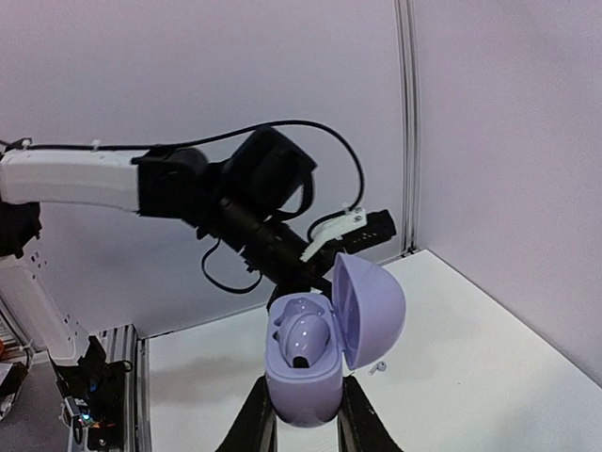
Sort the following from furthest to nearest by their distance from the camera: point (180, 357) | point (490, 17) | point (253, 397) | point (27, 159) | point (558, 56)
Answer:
point (180, 357), point (490, 17), point (558, 56), point (27, 159), point (253, 397)

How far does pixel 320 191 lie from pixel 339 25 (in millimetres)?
353

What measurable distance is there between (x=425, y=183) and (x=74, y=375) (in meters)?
0.803

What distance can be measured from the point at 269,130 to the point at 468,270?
56.8cm

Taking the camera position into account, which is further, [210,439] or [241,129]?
[241,129]

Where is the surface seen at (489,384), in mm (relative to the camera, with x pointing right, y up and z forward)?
(304, -259, 416)

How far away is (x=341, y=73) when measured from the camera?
0.596 metres

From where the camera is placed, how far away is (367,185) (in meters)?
0.727

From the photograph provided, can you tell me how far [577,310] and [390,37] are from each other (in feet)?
2.118

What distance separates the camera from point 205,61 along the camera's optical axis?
1.632 feet

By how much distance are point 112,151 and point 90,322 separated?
1.742 ft

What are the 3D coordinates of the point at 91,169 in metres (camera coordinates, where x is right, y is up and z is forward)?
(-0.203, 0.054, 0.261)

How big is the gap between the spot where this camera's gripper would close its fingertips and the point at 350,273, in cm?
4.1

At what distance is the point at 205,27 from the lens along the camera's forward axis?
471 millimetres

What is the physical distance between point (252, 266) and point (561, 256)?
0.490 m

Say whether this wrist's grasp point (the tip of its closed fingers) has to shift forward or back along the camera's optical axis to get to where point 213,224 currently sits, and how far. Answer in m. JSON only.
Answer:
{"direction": "forward", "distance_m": 0.217}

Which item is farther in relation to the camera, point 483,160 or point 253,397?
point 483,160

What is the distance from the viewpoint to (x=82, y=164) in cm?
25.8

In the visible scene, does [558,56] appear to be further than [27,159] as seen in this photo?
Yes

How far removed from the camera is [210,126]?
1.806 feet

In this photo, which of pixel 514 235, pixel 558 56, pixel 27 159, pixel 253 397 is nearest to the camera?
pixel 253 397

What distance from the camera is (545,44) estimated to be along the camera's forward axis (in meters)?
0.331

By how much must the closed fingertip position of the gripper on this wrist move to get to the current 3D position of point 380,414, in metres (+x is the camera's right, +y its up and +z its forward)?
(0.116, -0.232, 0.322)

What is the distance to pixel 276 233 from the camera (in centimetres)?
31.9

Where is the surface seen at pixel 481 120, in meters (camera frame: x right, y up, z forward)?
(0.331, 0.194, 0.511)

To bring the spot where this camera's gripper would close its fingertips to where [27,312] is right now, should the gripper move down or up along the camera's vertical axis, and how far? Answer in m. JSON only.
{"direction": "down", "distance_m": 0.067}

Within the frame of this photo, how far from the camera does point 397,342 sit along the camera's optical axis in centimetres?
53.9
